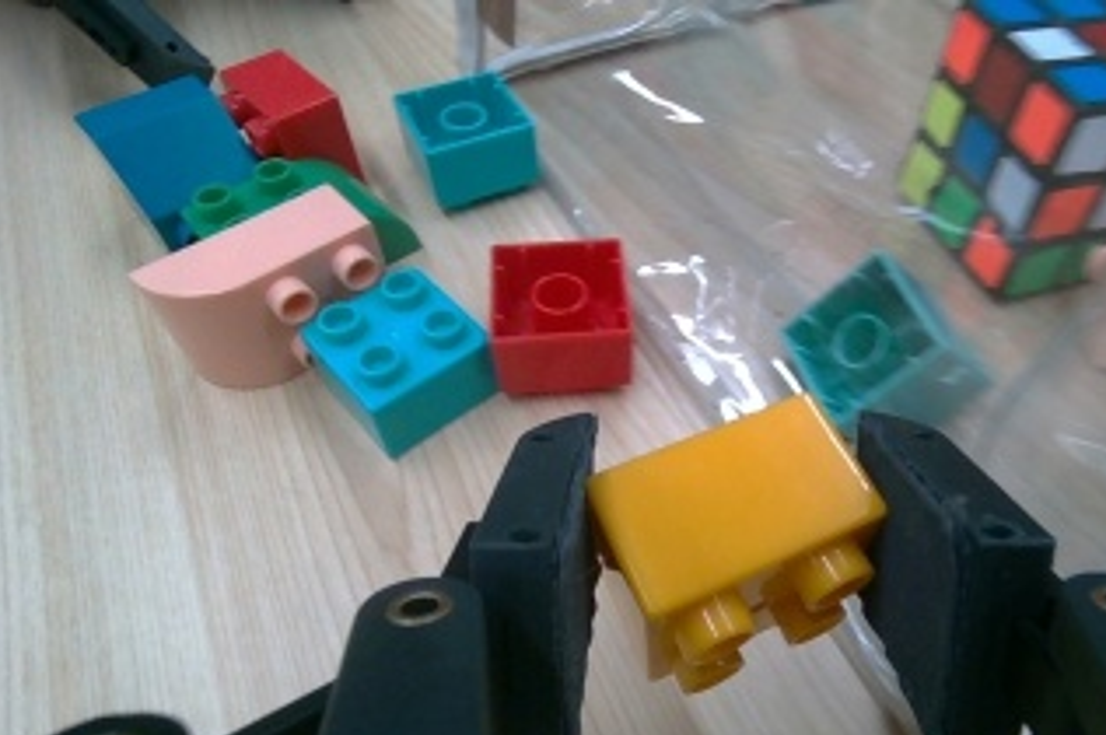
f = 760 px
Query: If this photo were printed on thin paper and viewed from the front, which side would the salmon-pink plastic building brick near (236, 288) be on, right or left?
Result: Left
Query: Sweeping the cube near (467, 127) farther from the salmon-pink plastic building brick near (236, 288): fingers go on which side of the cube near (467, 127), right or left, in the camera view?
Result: Left
